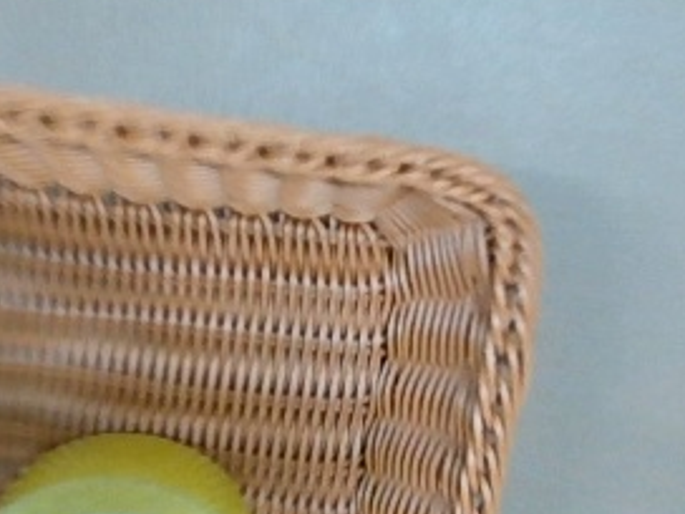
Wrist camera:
If I'm looking through this camera, how far away is the basket @ (439,396)? Looks like 350 mm.
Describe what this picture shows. A close view of the corner of a brown woven basket on a pale blue-grey surface, with part of a rounded yellow-green object at the bottom left.
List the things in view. A woven basket, a rounded yellow-green object, a pale blue-grey surface
Of the spot at pixel (356,152) and the spot at pixel (305,409), which is a longer way from the camera? Farther: the spot at pixel (305,409)
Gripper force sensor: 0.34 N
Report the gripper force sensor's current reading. The gripper force sensor reads 0.34 N.
Using depth, how far is the basket @ (439,396) from the spot at pixel (305,409)? About 56 mm apart.
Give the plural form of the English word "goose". The plural of "goose" is "geese".
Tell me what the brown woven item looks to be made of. It seems to be made of wicker or a wicker-like plastic.
how far away is the spot at pixel (555,212) from the camera in this shot It's 378 mm away.
